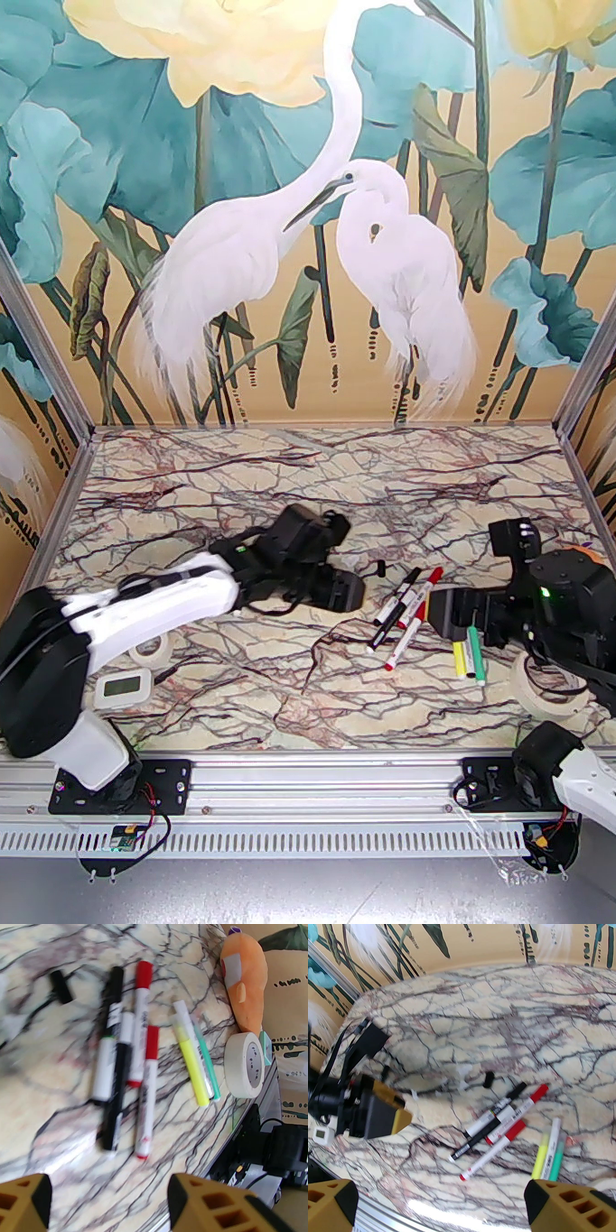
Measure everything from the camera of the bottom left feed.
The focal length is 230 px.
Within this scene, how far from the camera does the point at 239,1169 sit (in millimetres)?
434

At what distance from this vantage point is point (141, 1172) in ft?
0.809

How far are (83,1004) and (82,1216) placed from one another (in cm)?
21.6

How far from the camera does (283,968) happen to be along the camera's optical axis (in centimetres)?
44.3

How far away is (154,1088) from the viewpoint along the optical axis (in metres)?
0.239

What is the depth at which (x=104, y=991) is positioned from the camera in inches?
8.53

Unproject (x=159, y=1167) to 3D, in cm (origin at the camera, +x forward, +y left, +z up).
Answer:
(26.5, -0.9, -10.9)

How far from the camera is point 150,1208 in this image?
259 millimetres

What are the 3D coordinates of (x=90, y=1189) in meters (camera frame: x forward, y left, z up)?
(0.204, 0.059, -0.113)

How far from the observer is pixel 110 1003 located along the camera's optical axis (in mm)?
209

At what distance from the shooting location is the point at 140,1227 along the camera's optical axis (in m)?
0.248

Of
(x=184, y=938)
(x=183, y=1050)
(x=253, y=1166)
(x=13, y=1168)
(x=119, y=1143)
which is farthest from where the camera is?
(x=253, y=1166)

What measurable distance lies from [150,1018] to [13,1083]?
16.4 centimetres

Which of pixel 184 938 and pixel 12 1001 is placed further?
pixel 184 938

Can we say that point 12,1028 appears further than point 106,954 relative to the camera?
No

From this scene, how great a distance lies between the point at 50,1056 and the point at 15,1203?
0.472ft

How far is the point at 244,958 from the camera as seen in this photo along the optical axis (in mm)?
323

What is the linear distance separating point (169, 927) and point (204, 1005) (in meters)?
0.133

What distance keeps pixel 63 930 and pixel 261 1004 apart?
34.1cm

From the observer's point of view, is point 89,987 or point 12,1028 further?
point 89,987

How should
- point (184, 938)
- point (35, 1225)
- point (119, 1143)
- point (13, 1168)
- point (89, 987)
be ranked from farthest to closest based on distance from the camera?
point (184, 938), point (119, 1143), point (89, 987), point (13, 1168), point (35, 1225)

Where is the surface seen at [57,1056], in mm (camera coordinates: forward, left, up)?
(184, 83, 19)

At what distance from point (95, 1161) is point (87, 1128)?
0.036m
